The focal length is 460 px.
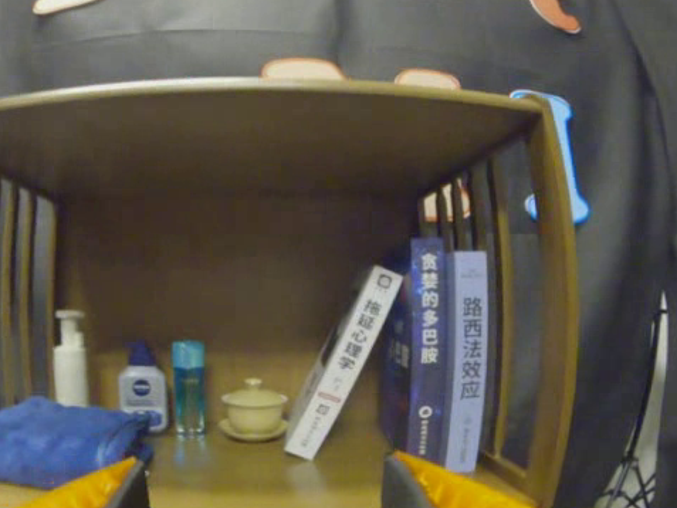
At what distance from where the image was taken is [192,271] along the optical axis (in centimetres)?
62.3

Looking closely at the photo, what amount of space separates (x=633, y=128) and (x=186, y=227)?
972mm

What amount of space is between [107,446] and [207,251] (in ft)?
1.18

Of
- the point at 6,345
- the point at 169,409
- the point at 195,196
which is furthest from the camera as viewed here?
the point at 195,196

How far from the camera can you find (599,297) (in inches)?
31.23

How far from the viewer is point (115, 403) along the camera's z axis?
1.872 feet

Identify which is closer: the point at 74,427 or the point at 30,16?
the point at 74,427

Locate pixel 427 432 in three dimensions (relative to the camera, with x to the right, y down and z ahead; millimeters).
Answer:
(96, 203, 432)

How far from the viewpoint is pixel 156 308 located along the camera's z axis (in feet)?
1.99

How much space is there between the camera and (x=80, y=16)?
671mm

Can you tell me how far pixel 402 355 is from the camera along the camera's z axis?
1.577 feet

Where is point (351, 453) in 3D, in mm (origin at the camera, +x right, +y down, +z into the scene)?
(21, 252, 473)

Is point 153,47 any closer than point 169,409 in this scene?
No

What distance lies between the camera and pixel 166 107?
0.34m

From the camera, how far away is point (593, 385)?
782mm

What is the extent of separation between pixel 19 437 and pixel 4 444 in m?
0.02

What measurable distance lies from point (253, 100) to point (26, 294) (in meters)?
0.39
